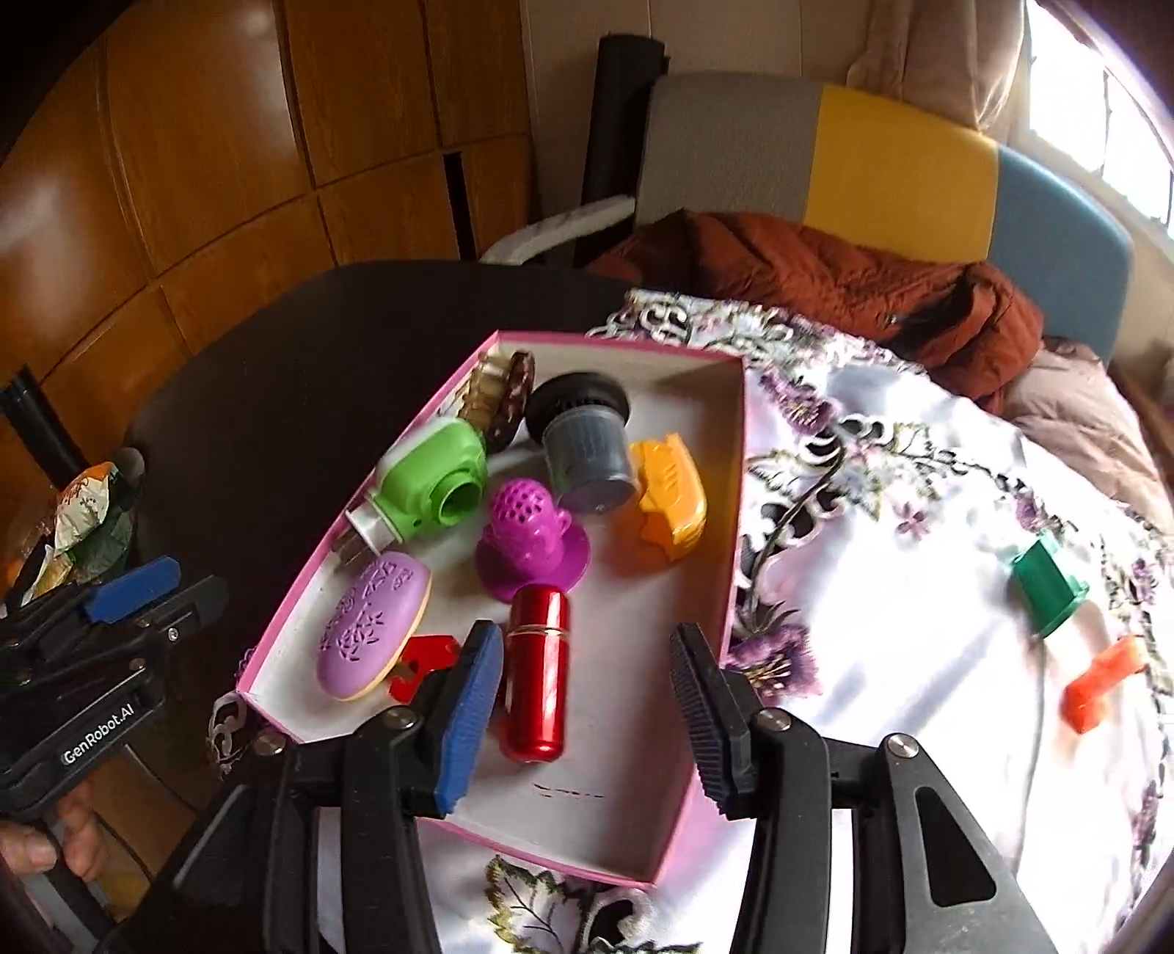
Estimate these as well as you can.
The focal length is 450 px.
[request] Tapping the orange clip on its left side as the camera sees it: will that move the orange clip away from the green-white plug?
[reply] yes
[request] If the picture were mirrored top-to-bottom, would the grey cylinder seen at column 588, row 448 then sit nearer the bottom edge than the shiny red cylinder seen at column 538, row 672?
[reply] yes
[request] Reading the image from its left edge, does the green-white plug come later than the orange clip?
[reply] no
